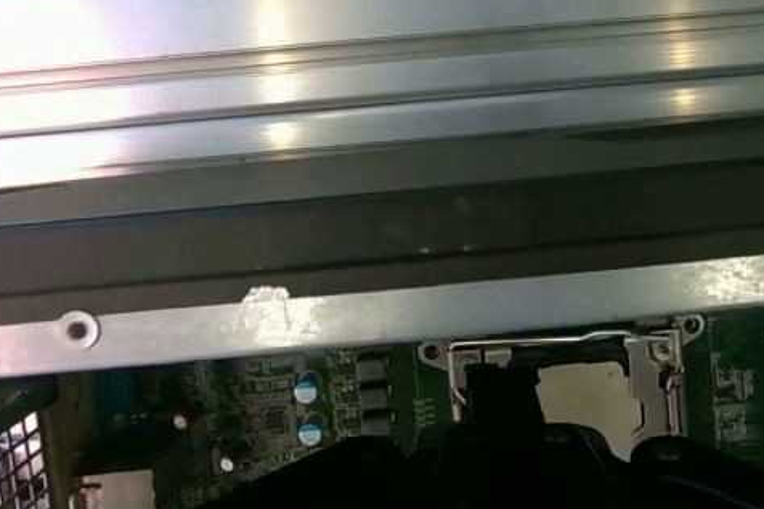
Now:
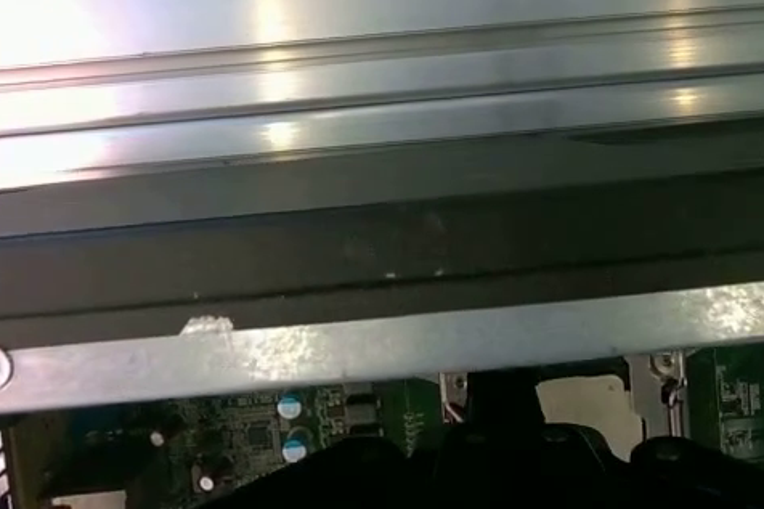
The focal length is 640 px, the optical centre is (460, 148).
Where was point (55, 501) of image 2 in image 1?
[85, 480]
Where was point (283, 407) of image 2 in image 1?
[299, 391]
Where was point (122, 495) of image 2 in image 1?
[149, 474]
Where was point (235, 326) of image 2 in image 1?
[290, 295]
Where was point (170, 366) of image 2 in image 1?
[235, 329]
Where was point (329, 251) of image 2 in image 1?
[372, 230]
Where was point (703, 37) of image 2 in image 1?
[699, 40]
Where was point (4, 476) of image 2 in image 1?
[39, 454]
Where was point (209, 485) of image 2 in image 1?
[229, 466]
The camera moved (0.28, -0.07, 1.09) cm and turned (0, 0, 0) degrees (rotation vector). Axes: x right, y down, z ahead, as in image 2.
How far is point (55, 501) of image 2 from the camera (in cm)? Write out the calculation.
In image 1: (85, 480)
Lens distortion: small
With the camera's turn undone = (85, 480) rotated by (0, 0, 0) degrees = (85, 480)
Shift in x = 85 - 55 = 30 px
Pixels from centre = 85 - 460 = -375 px
Depth = (focal length × move right - pixels from centre × move ahead) / shift = (640 × 0.28 - (-375) × 1.09) / 30 = (179.2 - (-408.75)) / 30 = 587.95 / 30 = 19.6 cm
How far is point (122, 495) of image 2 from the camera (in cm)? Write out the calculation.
In image 1: (149, 474)
Lens distortion: small
With the camera's turn undone = (149, 474) rotated by (0, 0, 0) degrees = (149, 474)
Shift in x = 149 - 122 = 27 px
Pixels from centre = 149 - 460 = -311 px
Depth = (focal length × move right - pixels from centre × move ahead) / shift = (640 × 0.28 - (-311) × 1.09) / 27 = (179.2 - (-338.99)) / 27 = 518.19 / 27 = 19.2 cm
